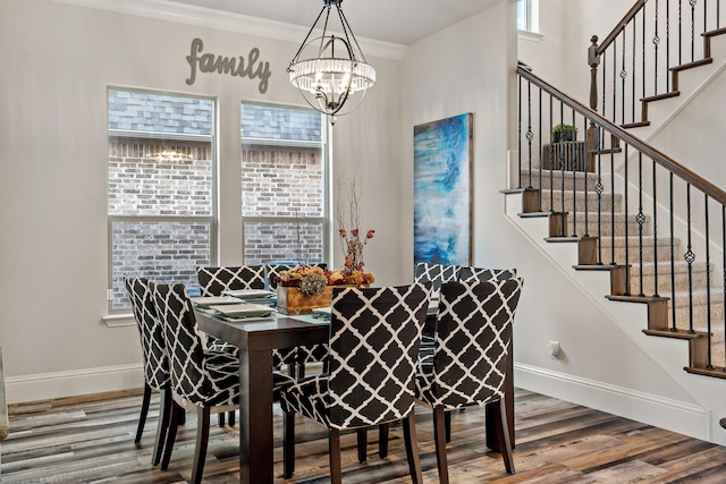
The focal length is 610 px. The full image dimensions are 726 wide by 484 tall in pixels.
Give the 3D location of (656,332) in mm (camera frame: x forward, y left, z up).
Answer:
(3695, -1789, -554)

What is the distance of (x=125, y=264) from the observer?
4.79 m

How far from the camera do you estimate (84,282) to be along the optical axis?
4586 mm

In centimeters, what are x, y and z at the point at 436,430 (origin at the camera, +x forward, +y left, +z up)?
(287, -35, -89)

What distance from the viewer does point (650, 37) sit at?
564cm

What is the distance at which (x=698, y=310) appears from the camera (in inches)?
165

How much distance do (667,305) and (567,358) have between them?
0.79 m

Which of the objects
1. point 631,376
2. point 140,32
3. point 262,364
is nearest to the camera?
point 262,364

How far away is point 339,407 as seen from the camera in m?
2.53

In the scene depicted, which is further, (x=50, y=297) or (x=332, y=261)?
(x=332, y=261)

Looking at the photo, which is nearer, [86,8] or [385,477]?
[385,477]

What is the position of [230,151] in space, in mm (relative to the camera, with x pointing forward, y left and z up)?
(5148, 1123, 771)

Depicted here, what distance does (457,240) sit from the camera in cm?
524

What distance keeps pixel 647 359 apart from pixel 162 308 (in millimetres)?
2905

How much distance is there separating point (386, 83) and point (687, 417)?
392cm

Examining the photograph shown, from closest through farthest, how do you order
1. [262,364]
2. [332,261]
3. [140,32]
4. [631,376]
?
[262,364]
[631,376]
[140,32]
[332,261]

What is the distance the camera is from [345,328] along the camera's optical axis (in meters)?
2.45

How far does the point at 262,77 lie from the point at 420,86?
4.89 feet

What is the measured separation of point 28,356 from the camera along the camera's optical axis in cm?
439

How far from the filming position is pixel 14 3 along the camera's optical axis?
4312 millimetres

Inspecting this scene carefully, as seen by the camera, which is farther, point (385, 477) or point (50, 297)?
point (50, 297)

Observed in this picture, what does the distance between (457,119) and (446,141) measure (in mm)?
242

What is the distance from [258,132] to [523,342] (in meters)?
2.86
